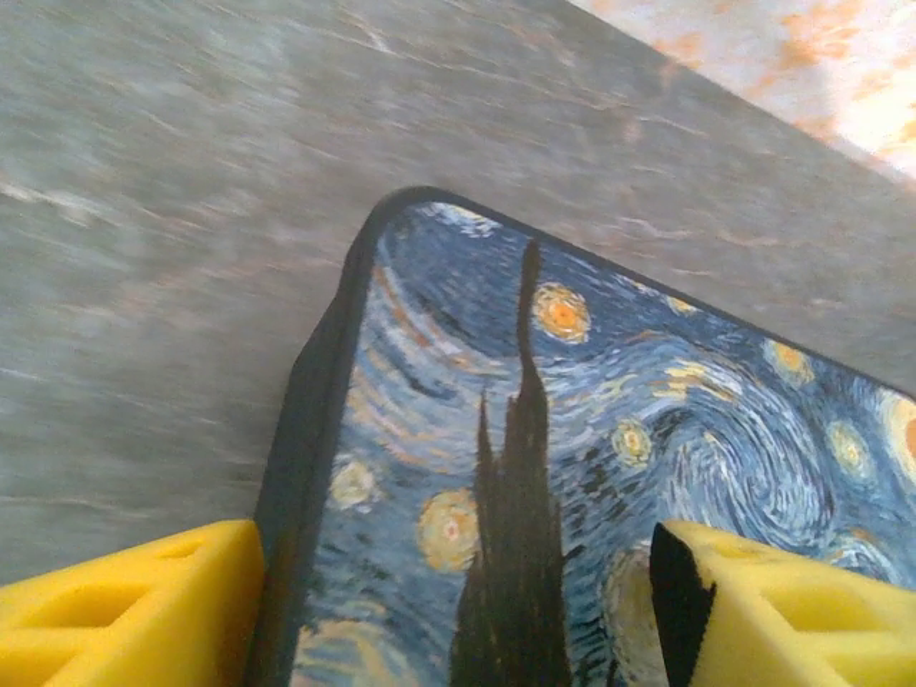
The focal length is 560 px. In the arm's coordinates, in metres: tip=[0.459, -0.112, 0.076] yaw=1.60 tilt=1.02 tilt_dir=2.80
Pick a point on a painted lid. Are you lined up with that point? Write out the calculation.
Painted lid: at (573, 430)
Going straight down, the gripper lands at: (458, 553)
Offset right in the picture ≈ 0.017 m
Offset up in the picture ≈ 0.021 m
Picture right, in the arm's axes = (cos(yaw), sin(yaw)) = (cos(1.60), sin(1.60)) = (-0.029, 1.000)
Picture up, in the arm's axes = (-sin(yaw), cos(yaw)) = (-1.000, -0.029)
Move = offset right · picture right + offset up · picture up = 0.017 · (-0.029, 1.000) + 0.021 · (-1.000, -0.029) = (-0.021, 0.016) m
New position = tip + move = (0.459, -0.112) + (-0.021, 0.016) = (0.438, -0.096) m
Distance to move = √((-0.021)² + 0.016²) = 0.026 m
Lined up (within 0.02 m)? 0.026 ≥ 0.02, so no
